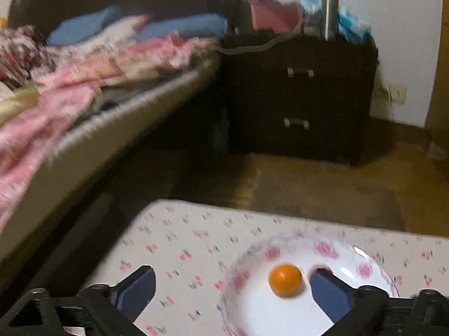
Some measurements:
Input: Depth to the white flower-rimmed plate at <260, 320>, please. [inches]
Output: Somewhere near 10.6in.
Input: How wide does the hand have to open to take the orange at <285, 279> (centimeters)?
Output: About 3.6cm across.
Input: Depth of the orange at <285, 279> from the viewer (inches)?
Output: Approximately 11.2in.
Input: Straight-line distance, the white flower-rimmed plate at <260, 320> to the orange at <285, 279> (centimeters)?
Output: Looks like 5.0cm.
